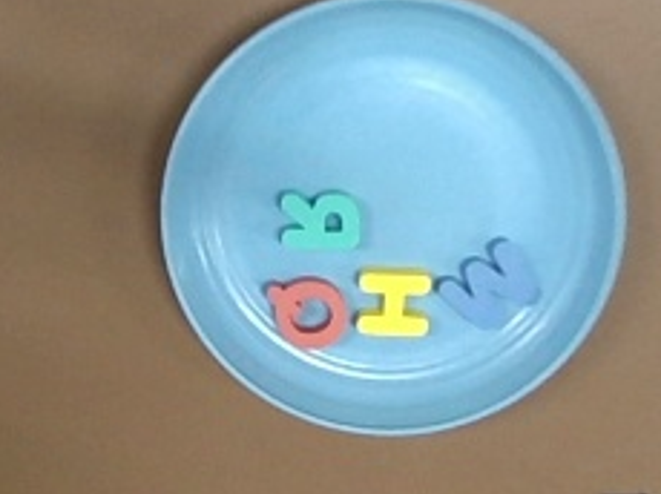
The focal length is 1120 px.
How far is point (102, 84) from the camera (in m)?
0.487
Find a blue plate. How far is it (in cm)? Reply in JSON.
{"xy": [392, 196], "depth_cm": 48.9}
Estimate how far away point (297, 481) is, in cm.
52.4
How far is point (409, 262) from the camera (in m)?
0.495
